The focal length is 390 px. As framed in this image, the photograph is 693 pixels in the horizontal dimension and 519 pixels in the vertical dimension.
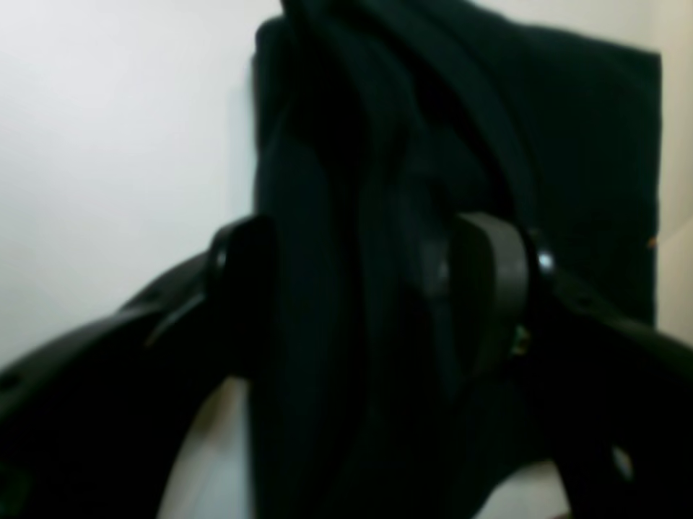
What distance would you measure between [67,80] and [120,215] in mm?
43

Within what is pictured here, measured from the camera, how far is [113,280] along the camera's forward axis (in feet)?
0.40

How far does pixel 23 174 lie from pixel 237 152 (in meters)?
0.06

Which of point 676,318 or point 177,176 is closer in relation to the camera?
point 177,176

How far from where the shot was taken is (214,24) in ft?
0.47

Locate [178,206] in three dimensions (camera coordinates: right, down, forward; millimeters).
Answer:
(-55, -17, 132)

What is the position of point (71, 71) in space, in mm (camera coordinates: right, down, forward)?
(-82, -56, 121)

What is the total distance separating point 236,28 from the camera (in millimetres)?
147

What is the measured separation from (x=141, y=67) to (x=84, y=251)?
0.205 ft

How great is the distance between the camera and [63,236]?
0.12 metres

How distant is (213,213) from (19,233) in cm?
5.2

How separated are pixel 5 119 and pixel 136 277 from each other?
0.06m

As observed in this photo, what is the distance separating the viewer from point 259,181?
0.435 ft

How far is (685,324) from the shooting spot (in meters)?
0.35

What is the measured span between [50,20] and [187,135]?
0.156ft

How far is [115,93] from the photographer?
12.7 centimetres

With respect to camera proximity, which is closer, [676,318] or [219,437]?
[219,437]

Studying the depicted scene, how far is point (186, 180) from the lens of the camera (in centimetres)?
13.4

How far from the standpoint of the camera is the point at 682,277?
35.0cm

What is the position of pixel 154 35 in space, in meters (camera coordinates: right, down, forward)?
(-0.063, -0.074, 0.134)
